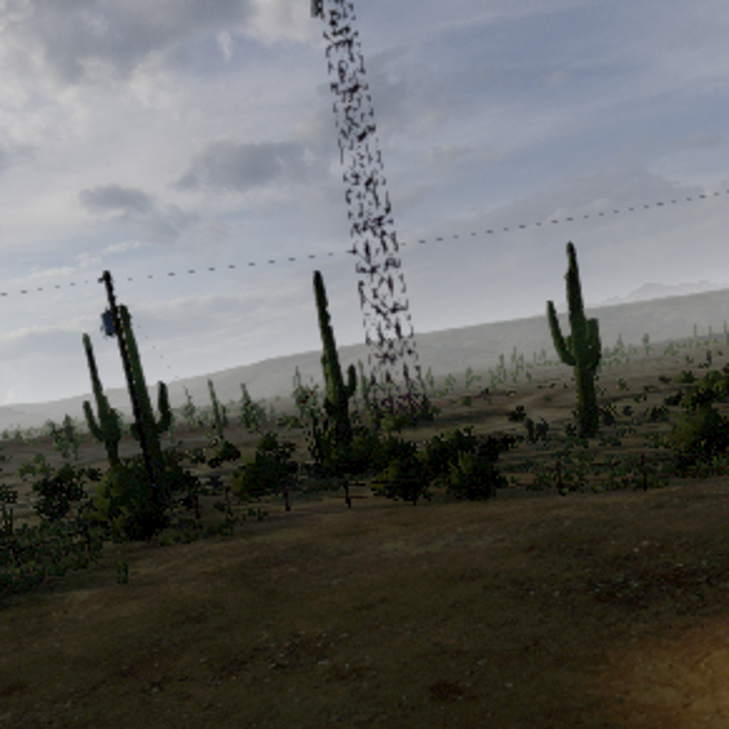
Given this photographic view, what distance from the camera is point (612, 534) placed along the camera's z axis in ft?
50.8

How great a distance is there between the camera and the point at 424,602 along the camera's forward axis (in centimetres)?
1275

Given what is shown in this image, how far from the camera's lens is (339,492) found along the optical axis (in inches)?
1262

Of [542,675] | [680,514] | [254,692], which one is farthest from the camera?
[680,514]

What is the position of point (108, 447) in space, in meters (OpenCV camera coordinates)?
(-15.05, 5.19, 48.24)

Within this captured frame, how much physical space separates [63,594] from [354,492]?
14412 millimetres

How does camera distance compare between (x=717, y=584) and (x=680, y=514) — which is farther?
(x=680, y=514)

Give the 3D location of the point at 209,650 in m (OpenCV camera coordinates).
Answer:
(-2.47, 4.54, 12.21)

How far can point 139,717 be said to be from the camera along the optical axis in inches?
381

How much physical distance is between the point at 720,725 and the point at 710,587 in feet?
14.6

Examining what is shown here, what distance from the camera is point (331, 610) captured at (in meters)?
13.4

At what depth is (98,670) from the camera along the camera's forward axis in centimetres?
1218

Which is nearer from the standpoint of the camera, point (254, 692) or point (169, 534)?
point (254, 692)

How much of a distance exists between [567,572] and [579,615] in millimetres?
2394

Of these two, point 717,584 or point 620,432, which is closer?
point 717,584

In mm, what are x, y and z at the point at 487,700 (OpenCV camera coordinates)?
(1370, 3754, 8374)

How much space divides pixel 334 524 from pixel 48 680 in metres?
12.5

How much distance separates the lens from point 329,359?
38502mm

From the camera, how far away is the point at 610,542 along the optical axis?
14.8 m

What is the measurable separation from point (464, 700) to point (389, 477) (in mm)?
18823

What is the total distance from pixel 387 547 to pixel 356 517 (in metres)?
6.38

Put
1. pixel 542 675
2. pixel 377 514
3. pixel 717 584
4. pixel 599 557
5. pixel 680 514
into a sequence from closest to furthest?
pixel 542 675 < pixel 717 584 < pixel 599 557 < pixel 680 514 < pixel 377 514

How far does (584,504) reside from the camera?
2045cm
